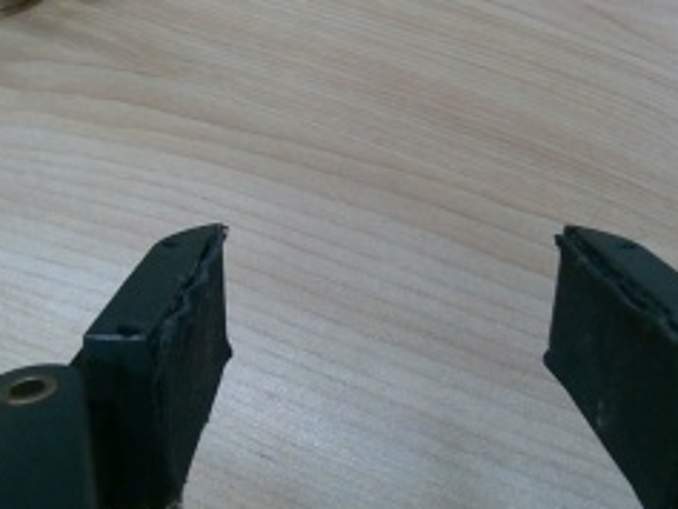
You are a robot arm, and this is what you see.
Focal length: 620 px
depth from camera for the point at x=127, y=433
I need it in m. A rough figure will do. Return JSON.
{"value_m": 0.07}
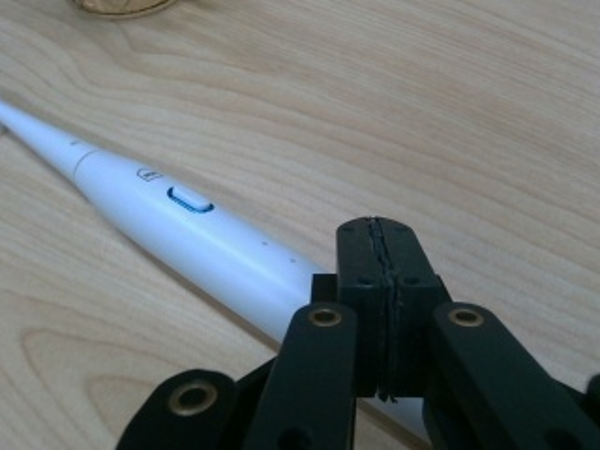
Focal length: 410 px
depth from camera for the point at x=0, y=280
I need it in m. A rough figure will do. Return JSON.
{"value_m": 0.15}
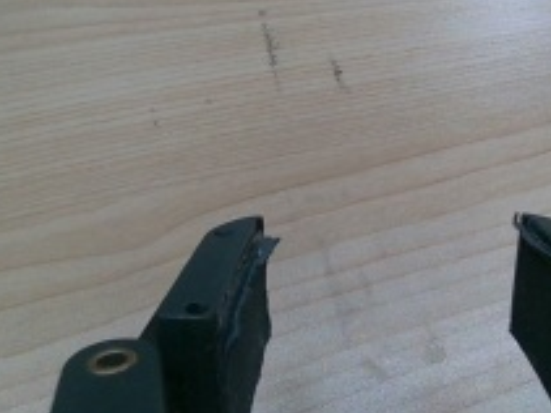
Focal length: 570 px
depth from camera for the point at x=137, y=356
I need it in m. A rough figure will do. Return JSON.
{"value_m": 0.07}
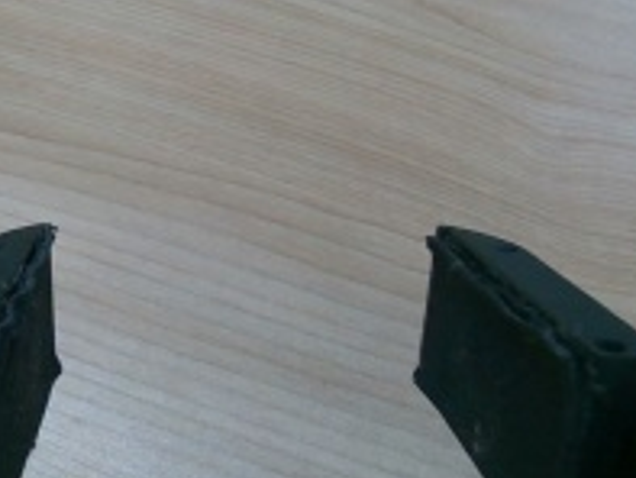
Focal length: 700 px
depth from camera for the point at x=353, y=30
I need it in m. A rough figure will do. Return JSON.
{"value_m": 0.24}
